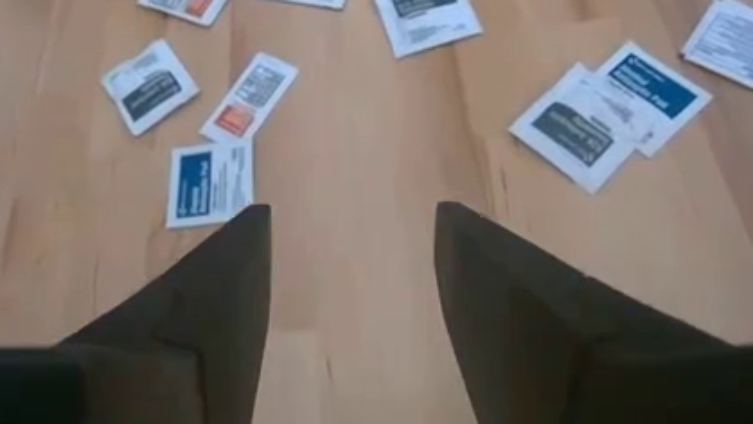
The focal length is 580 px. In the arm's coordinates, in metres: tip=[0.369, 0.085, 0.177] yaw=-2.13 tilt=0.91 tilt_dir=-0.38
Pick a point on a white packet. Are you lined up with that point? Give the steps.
White packet: at (212, 169)
Spot straight below the gripper: (414, 368)
Offset right in the picture: about -0.104 m
Offset up in the picture: about 0.110 m
Picture right, in the arm's axes = (cos(yaw), sin(yaw)) = (cos(-2.13), sin(-2.13)) = (-0.531, -0.848)
Picture up, in the arm's axes = (-sin(yaw), cos(yaw)) = (0.848, -0.531)
Move = offset right * picture right + offset up * picture up = -0.104 * (-0.531, -0.848) + 0.110 * (0.848, -0.531) = (0.149, 0.030) m
Target = tip + move = (0.369, 0.085) + (0.149, 0.030) = (0.518, 0.115) m
Length of the move = sqrt(0.149^2 + 0.030^2) = 0.152 m
Lined up (within 0.02 m)? 0.152 >= 0.02, so no
